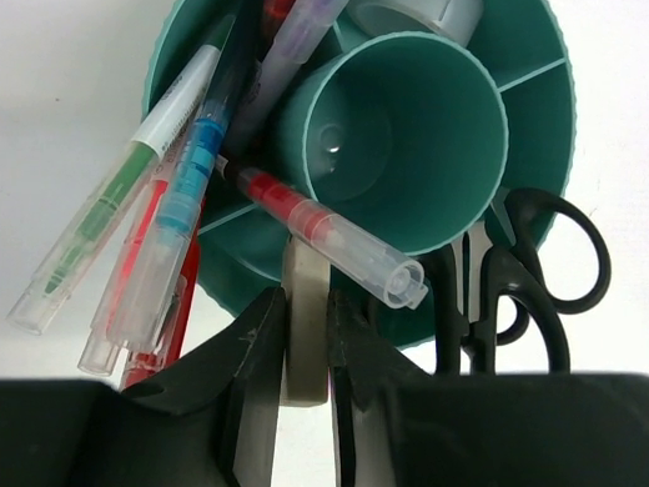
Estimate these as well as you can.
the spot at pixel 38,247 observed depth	23.3 centimetres
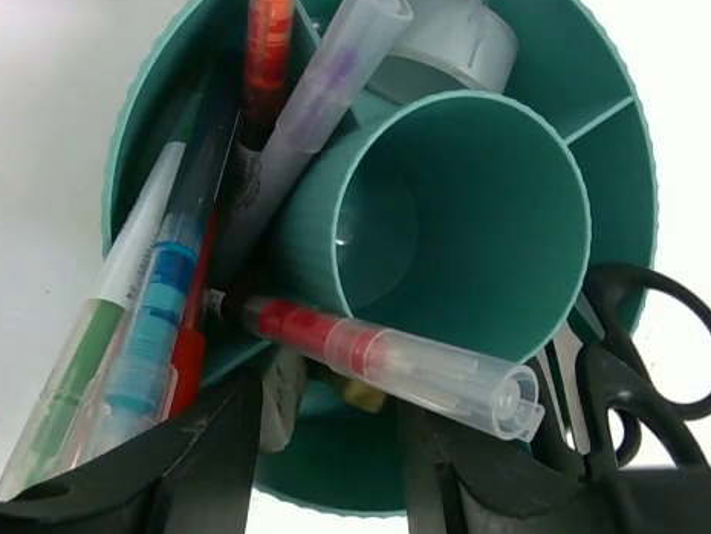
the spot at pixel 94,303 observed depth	11.4 centimetres
